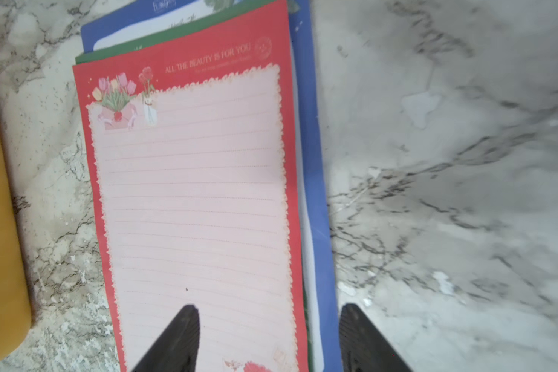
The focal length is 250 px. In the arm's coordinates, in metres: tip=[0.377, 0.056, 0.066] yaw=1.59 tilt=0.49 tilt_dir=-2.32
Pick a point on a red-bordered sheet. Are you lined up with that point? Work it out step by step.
Red-bordered sheet: pixel (186, 105)
Where the gripper would land: (299, 256)
Gap right in the image ≈ -0.076 m
Gap up in the image ≈ 0.083 m
Image right, in the arm's axes = (cos(yaw), sin(yaw)) = (cos(1.59), sin(1.59)) = (-0.019, 1.000)
Image up, in the arm's axes = (-sin(yaw), cos(yaw)) = (-1.000, -0.019)
Move = gap right × image right + gap up × image up = -0.076 × (-0.019, 1.000) + 0.083 × (-1.000, -0.019) = (-0.082, -0.078) m
Target = tip + move = (0.377, 0.056) + (-0.082, -0.078) = (0.295, -0.022) m
Length of the move = √((-0.082)² + (-0.078)²) = 0.113 m
Lined up (within 0.02 m)? 0.113 ≥ 0.02, so no
